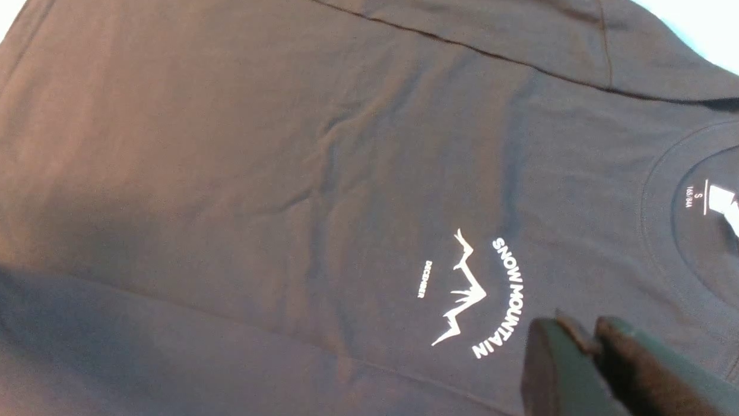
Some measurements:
Input: camera to the spot at pixel 444,365 distance pls
Measure in cm. Answer in JSON.
Output: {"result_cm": 36.3}
Input: between the spot at pixel 59,74 and the spot at pixel 499,267 which is further from camera
Answer in JSON.
Output: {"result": "spot at pixel 59,74"}
Input: The spot at pixel 717,27 and the spot at pixel 289,311: which one is nearer to the camera? Answer in JSON.
Output: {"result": "spot at pixel 289,311"}
Input: How far back from the lens is the spot at pixel 375,152 in cm? Answer in JSON.
Output: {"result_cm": 41.7}
Input: Tell me if the spot at pixel 410,245 is nearer to the camera than 20 centimetres. Answer in JSON.
Output: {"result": false}
